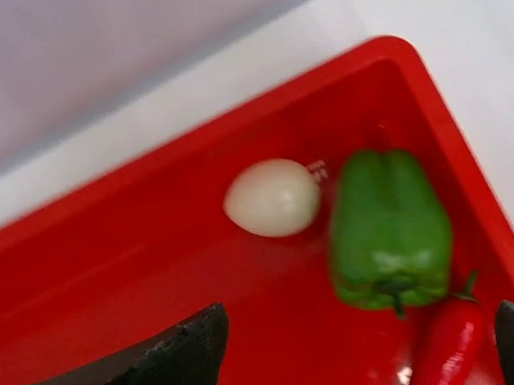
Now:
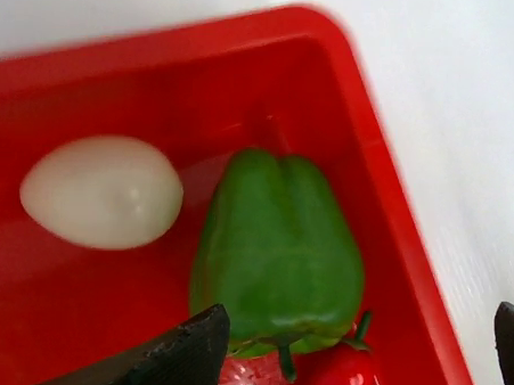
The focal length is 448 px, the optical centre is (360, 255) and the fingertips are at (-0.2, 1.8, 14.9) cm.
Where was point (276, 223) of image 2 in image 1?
[376, 198]
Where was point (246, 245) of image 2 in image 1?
[357, 217]
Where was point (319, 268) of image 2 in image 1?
[410, 227]
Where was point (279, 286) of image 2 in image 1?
[381, 244]
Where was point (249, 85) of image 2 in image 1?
[353, 105]
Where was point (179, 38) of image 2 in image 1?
[307, 78]
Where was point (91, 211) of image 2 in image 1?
[262, 211]
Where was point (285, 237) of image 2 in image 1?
[383, 207]
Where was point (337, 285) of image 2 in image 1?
[426, 239]
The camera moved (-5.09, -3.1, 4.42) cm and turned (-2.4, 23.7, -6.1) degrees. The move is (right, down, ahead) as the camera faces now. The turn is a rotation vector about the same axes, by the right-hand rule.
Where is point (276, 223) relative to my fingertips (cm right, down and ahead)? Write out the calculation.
In image 1: (376, 198)
Lens distortion: small
With the camera's turn undone = (376, 198) rotated by (2.4, -23.7, 6.1) degrees = (190, 165)
Disparity in x = 190 - 276 = -86 px
Pixels from centre = 190 - 360 = -170 px
Depth = (focal length · move right - pixels from centre · move ahead) / disparity = (448 · (-5.09) - (-170) · 4.42) / (-86) = (-2280.32 - (-751.4)) / (-86) = -1528.92 / (-86) = 17.8 cm
Right of the camera = (x - centre x) · depth / focal length = (276 - 360) · 17.8 / 448 = -3.3 cm
Down from the camera = (y - centre y) · depth / focal length = (223 - 255) · 17.8 / 448 = -1.3 cm
Offset = (right, down, depth) - fingertips = (-3.3, -1.3, 17.8) - (-0.2, 1.8, 14.9) = (-3.1, -3.1, 2.9) cm
Between the fingers? no
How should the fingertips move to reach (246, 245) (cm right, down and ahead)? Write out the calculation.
In image 1: (357, 217)
Lens distortion: small
With the camera's turn undone = (357, 217) rotated by (2.4, -23.7, 6.1) degrees = (165, 183)
Disparity in x = 165 - 246 = -81 px
Pixels from centre = 165 - 360 = -195 px
Depth = (focal length · move right - pixels from centre · move ahead) / disparity = (448 · (-5.09) - (-195) · 4.42) / (-81) = (-2280.32 - (-861.9)) / (-81) = -1418.42 / (-81) = 17.5 cm
Right of the camera = (x - centre x) · depth / focal length = (246 - 360) · 17.5 / 448 = -4.5 cm
Down from the camera = (y - centre y) · depth / focal length = (245 - 255) · 17.5 / 448 = -0.4 cm
Offset = (right, down, depth) - fingertips = (-4.5, -0.4, 17.5) - (-0.2, 1.8, 14.9) = (-4.3, -2.2, 2.6) cm
Between the fingers? no
